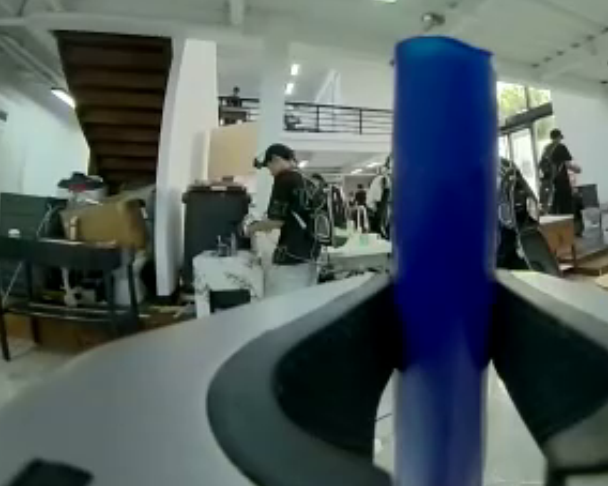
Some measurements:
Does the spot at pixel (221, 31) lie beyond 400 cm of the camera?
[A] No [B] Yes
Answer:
A
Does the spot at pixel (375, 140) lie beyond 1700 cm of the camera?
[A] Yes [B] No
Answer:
B
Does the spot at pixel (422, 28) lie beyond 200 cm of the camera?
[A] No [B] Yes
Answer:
B
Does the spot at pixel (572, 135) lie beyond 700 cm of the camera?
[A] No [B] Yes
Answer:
A
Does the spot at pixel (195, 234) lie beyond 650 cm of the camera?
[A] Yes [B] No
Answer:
B
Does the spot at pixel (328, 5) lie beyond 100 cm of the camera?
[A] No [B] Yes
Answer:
B
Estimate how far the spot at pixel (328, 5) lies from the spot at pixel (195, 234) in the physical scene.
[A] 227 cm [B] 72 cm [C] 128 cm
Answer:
A
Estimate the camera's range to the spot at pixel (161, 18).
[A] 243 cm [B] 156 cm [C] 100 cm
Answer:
A
